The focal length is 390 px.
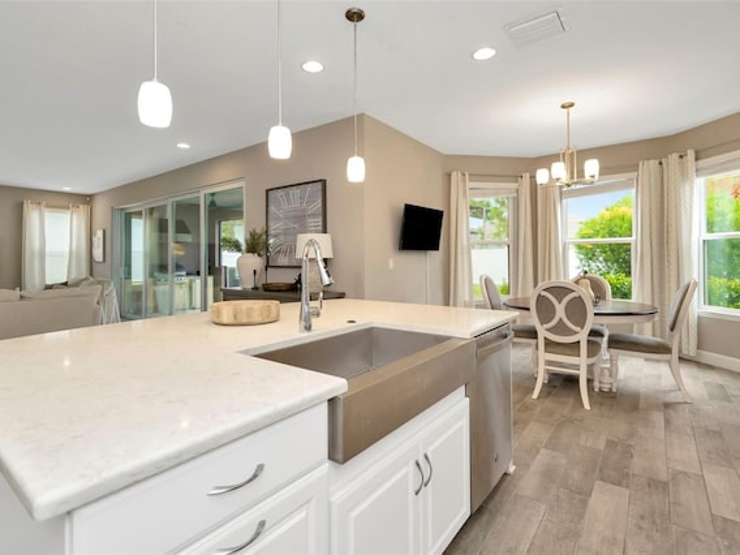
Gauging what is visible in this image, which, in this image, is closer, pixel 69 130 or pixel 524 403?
pixel 524 403

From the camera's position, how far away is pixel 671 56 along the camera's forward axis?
2.81 m

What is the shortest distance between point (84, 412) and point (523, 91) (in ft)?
12.1

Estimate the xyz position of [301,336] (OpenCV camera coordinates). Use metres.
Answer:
(-0.26, 0.22, 1.45)

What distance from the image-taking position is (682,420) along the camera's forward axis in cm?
281

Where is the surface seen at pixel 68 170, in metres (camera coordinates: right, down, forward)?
(-4.53, -1.61, 5.59)

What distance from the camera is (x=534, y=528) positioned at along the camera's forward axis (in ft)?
5.54

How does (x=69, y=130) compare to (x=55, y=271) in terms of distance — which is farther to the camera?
(x=55, y=271)

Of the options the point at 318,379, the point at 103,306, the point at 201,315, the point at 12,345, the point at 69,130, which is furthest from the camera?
the point at 103,306

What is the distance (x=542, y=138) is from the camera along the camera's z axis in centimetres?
461

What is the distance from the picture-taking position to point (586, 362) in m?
3.06

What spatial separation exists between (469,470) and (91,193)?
28.4ft

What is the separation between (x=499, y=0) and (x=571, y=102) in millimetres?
1809

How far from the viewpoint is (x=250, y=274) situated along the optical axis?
4113mm

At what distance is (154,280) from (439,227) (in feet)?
15.4

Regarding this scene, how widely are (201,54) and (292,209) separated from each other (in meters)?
1.79

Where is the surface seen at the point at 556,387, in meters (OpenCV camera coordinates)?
(1.65, 0.98, 3.50)

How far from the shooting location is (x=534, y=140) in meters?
4.65

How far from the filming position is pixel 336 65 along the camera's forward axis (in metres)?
2.78

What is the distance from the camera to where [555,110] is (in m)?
3.76

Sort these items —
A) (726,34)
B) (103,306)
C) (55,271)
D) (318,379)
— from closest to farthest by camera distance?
(318,379) < (726,34) < (103,306) < (55,271)

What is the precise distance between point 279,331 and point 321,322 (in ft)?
0.85

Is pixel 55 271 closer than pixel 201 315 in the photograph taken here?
No
